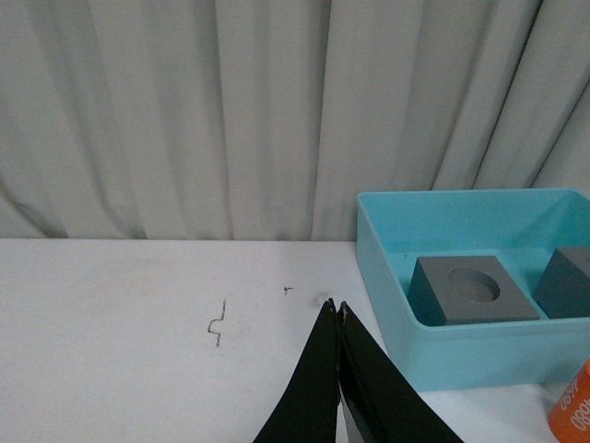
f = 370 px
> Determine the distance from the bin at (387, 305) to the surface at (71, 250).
46.6cm
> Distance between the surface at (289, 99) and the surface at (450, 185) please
25.7cm
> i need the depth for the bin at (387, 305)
38.4cm
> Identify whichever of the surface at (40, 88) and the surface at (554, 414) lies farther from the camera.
the surface at (40, 88)
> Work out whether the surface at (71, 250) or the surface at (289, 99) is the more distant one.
the surface at (71, 250)
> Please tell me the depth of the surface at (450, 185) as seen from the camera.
51.6cm
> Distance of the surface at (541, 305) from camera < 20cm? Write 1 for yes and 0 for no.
0
